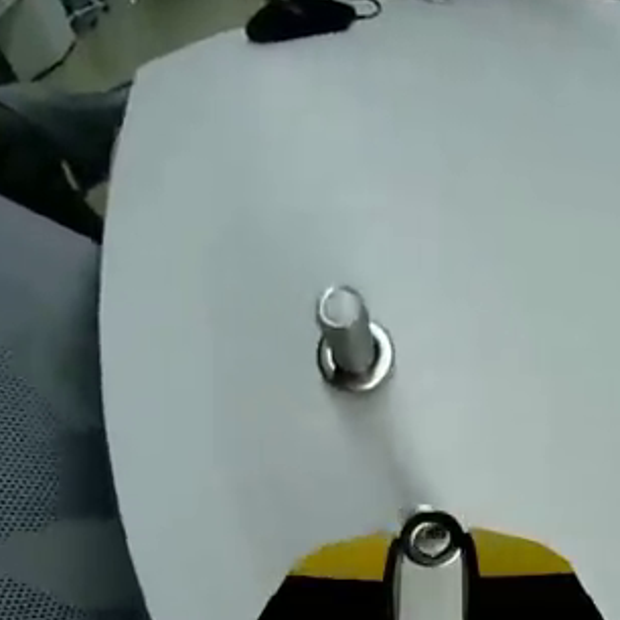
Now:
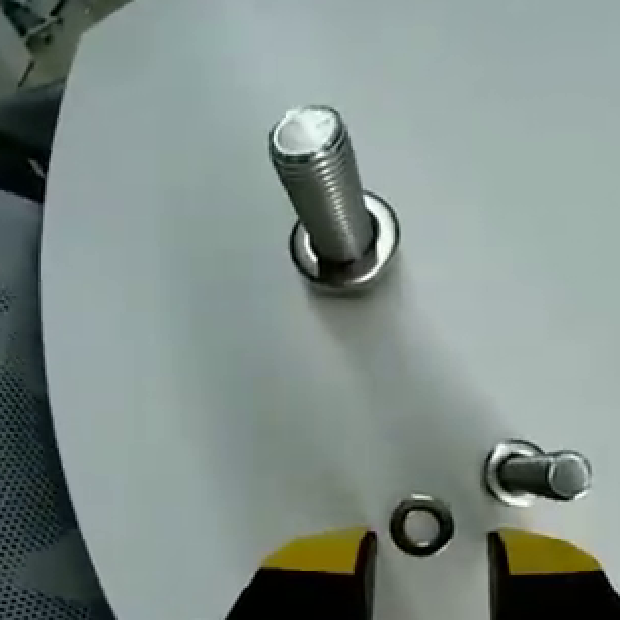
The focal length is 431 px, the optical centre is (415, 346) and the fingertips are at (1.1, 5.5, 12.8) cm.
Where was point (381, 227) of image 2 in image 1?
[382, 351]
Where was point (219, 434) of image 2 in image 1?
[250, 480]
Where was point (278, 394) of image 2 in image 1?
[296, 457]
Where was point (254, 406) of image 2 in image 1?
[277, 463]
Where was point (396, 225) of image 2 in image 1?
[393, 350]
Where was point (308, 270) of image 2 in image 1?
[326, 373]
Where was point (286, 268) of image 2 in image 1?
[311, 367]
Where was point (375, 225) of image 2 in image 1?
[378, 350]
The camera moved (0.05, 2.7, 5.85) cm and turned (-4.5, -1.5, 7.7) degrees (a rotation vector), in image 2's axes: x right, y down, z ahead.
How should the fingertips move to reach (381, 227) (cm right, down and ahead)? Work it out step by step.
Match in image 1: (382, 351)
Lens distortion: small
Without the rotation = (382, 351) rotated by (4.5, 1.5, -7.7) degrees = (392, 321)
Parallax in y = 321 - 227 = 94 px
Pixels from centre = 321 - 346 = -25 px
Depth = (focal length × move down - pixels from centre × move ahead) / parallax = (431 × 2.7 - (-25) × 5.85) / 94 = (1163.7 - (-146.25)) / 94 = 1309.95 / 94 = 13.9 cm
Right of the camera = (x - centre x) × depth / focal length = (381 - 415) × 13.9 / 431 = -1.1 cm
Down from the camera = (y - centre y) × depth / focal length = (227 - 346) × 13.9 / 431 = -3.8 cm
Offset = (right, down, depth) - fingertips = (-1.1, -3.8, 13.9) - (1.1, 5.5, 12.8) = (-2.2, -9.3, 1.1) cm
Between the fingers? no
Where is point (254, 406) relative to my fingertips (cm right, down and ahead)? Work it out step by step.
Match in image 1: (277, 463)
Lens distortion: small
Without the rotation = (277, 463) rotated by (4.5, 1.5, -7.7) degrees = (306, 443)
Parallax in x = 306 - 254 = 52 px
Pixels from centre = 306 - 415 = -109 px
Depth = (focal length × move right - pixels from centre × move ahead) / parallax = (431 × 0.05 - (-109) × 5.85) / 52 = (21.55 - (-637.65)) / 52 = 659.2 / 52 = 12.7 cm
Right of the camera ≈ -5.0 cm
Down from the camera ≈ 1.9 cm
Offset = (right, down, depth) - fingertips = (-5.0, 1.9, 12.7) - (1.1, 5.5, 12.8) = (-6.1, -3.6, -0.1) cm
Between the fingers? no
